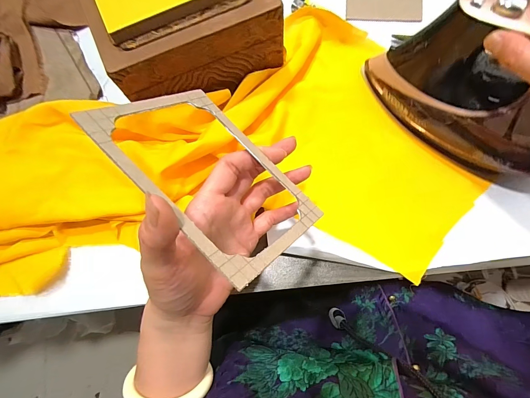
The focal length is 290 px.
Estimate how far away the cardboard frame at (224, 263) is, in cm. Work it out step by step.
Endpoints: (72, 113), (244, 288)
Actual size ≈ 16.2 cm
Apparent size = sqrt((244 - 72)^2 + (288 - 113)^2) = 245 px
Depth = focal length * actual size / apparent size = 290 * 16.2 / 245 = 19.2 cm
